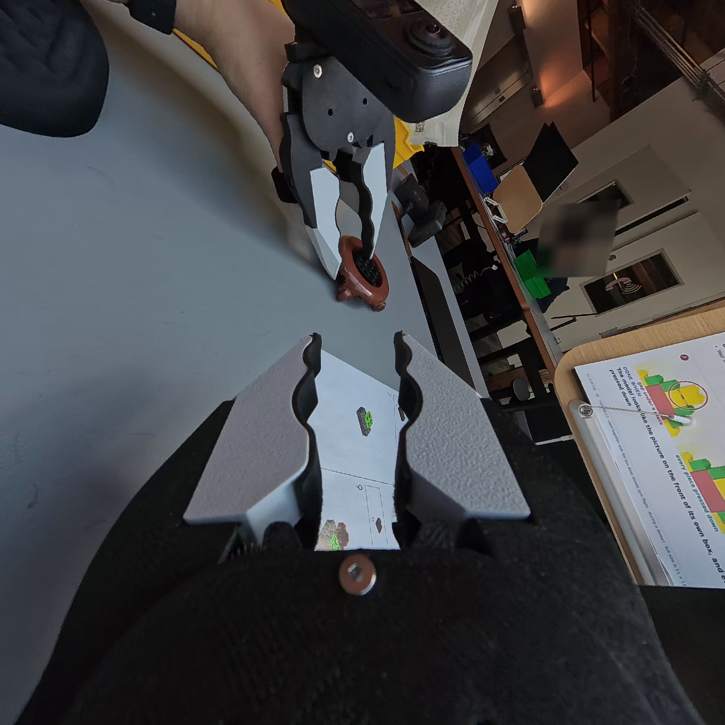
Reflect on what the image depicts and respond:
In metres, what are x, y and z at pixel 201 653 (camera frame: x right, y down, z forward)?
(-0.022, 0.040, 0.042)

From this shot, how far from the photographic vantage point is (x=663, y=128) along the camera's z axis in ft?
11.922

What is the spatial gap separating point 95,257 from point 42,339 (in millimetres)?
51

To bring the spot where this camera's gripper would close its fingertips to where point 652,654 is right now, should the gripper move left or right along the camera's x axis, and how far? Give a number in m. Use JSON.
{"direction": "right", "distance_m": 0.044}

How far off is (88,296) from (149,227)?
0.060 meters

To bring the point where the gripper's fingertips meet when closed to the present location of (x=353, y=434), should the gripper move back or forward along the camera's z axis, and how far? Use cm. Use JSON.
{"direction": "forward", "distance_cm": 9.4}

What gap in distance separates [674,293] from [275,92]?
4795 millimetres

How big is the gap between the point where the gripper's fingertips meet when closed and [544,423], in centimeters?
119.2

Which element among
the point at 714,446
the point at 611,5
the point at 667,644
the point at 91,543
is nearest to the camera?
the point at 91,543

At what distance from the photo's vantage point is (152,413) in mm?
147

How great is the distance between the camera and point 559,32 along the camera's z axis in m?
4.672

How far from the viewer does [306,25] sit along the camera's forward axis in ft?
0.535

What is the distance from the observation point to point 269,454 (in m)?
0.076

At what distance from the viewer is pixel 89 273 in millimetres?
149

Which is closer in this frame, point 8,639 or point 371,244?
point 8,639

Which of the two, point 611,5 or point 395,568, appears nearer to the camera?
point 395,568

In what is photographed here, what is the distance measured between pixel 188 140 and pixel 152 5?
67mm

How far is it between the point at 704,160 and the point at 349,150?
532.5 centimetres

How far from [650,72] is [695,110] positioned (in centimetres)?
112.3

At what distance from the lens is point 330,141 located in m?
0.206

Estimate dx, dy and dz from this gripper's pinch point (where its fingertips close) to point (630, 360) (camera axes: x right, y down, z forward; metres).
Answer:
(0.296, 0.011, 0.181)

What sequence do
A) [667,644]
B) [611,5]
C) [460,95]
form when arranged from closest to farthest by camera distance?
[460,95]
[667,644]
[611,5]

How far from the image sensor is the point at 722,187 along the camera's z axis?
10.619 feet

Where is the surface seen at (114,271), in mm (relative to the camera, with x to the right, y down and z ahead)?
(-128, -47, 158)

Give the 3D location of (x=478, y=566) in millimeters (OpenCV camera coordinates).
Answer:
(19, 34, 51)

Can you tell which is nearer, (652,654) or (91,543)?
(652,654)

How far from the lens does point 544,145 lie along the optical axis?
162.1 centimetres
